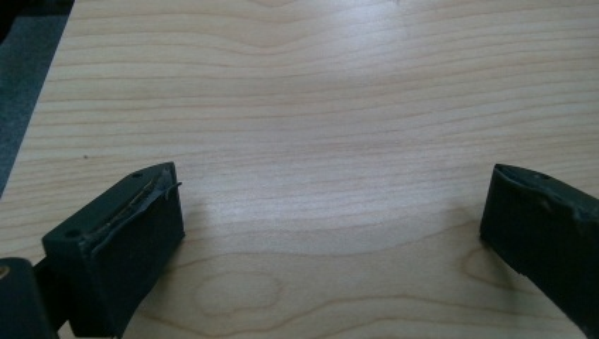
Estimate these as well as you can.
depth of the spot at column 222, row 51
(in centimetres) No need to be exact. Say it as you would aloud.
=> Fourteen centimetres.
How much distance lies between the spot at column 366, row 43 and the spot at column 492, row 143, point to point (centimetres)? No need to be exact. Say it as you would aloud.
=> Seven centimetres.
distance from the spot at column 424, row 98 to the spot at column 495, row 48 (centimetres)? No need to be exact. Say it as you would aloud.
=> Four centimetres.
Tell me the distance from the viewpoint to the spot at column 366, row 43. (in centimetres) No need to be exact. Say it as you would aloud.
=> Fourteen centimetres.
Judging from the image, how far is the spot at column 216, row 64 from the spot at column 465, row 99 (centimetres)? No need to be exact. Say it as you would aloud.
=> Eleven centimetres.
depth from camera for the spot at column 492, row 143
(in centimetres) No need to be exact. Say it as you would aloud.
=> Twelve centimetres.
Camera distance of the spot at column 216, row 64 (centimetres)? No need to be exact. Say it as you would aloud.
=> Thirteen centimetres.
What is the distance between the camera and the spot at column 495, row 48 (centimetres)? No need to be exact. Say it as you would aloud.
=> Thirteen centimetres.
